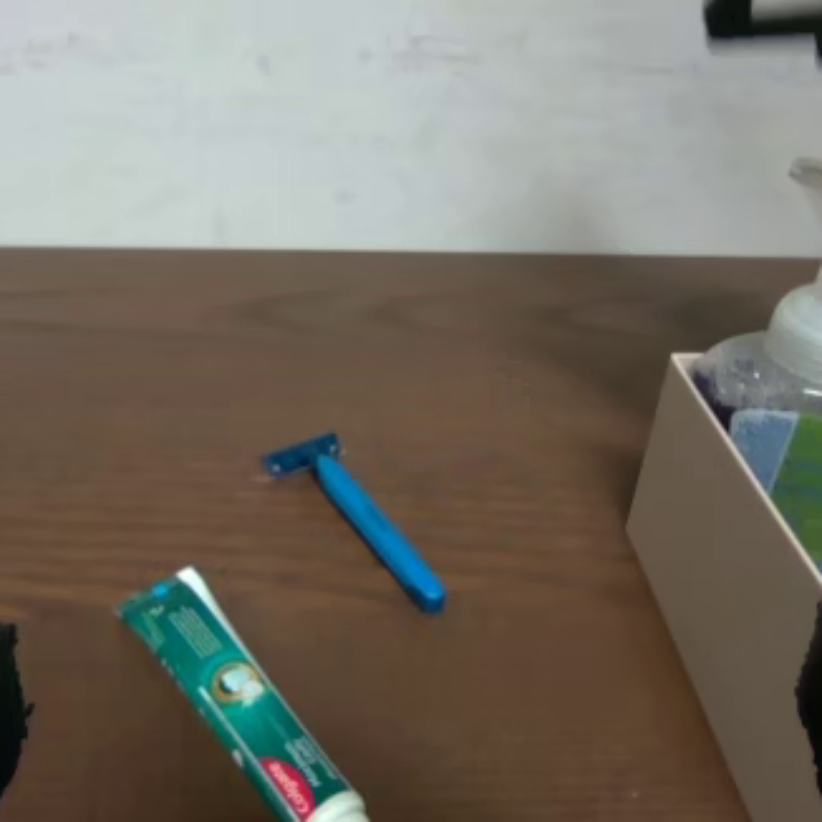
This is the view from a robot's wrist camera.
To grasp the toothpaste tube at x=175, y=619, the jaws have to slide left.
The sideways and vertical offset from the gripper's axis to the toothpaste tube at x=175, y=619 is 3.1 inches to the left and 5.5 inches down.
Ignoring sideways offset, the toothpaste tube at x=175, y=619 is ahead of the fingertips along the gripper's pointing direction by 6.2 inches.
